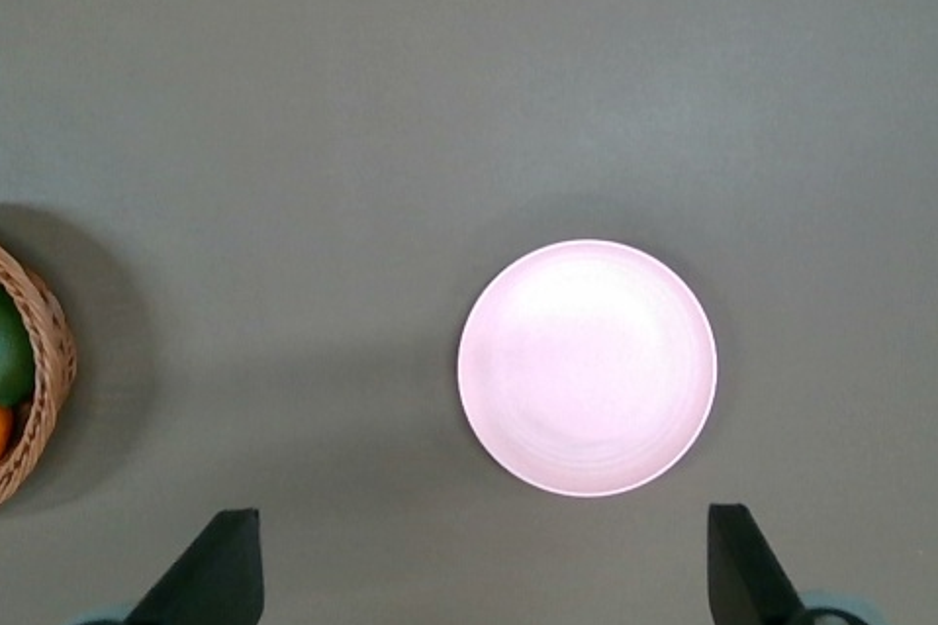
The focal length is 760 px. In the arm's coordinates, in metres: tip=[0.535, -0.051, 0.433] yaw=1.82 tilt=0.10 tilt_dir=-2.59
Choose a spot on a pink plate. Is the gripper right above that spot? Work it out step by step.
Pink plate: at (590, 359)
Spot straight below the gripper: (533, 309)
Error right in the image ≈ 0.043 m
Error up in the image ≈ -0.040 m
Image right, in the arm's axes = (cos(yaw), sin(yaw)) = (cos(1.82), sin(1.82)) = (-0.247, 0.969)
Image up, in the arm's axes = (-sin(yaw), cos(yaw)) = (-0.969, -0.247)
Move = error right × image right + error up × image up = 0.043 × (-0.247, 0.969) + (-0.040) × (-0.969, -0.247) = (0.028, 0.052) m
Target = tip + move = (0.535, -0.051) + (0.028, 0.052) = (0.563, 0.001) m
Distance to move = √(0.028² + 0.052²) = 0.059 m
Lined up (within 0.02 m)? 0.059 ≥ 0.02, so no
